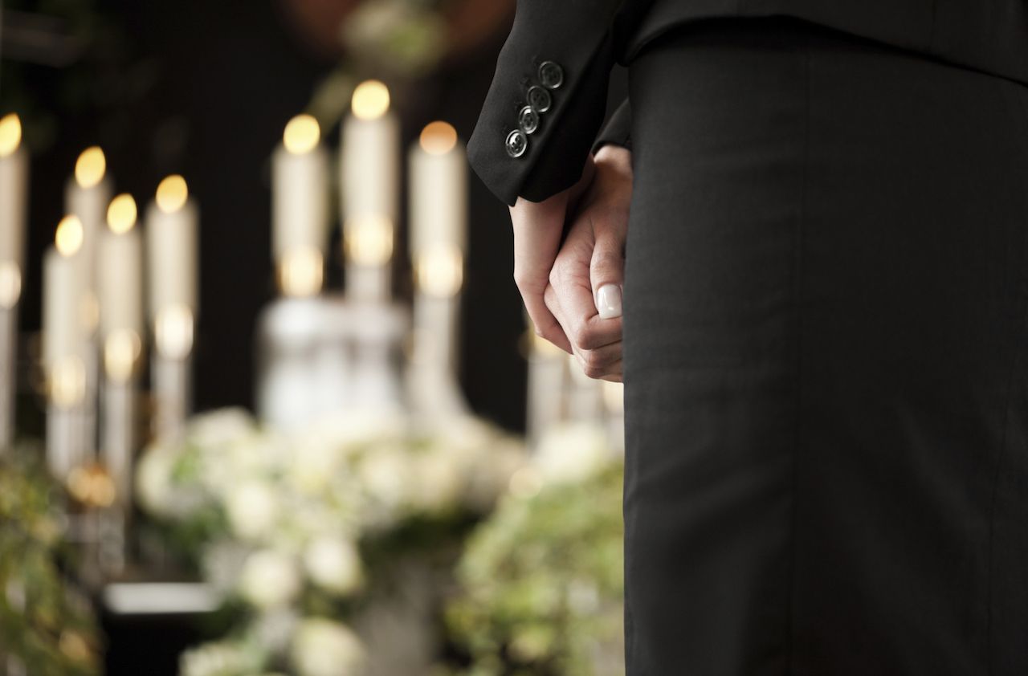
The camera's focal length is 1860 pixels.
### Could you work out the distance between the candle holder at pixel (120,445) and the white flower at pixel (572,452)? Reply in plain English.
My estimate is 1.8ft.

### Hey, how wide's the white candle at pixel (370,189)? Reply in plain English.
0.2ft

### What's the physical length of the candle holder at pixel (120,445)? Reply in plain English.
I make the candle holder at pixel (120,445) about 0.9ft.

